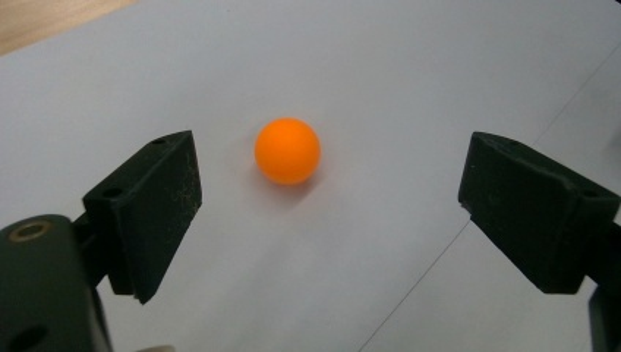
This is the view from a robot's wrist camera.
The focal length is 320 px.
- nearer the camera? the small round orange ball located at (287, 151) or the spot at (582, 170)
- The small round orange ball located at (287, 151) sits closer.
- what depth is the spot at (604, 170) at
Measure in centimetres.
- The camera is 25 centimetres from the spot at (604, 170).
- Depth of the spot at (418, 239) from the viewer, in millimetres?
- Somewhere near 201 millimetres.
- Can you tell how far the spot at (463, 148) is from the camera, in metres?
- Roughly 0.24 metres.
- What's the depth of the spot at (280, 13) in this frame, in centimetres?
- Somewhere near 28 centimetres.
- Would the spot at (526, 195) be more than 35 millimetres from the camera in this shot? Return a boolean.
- true
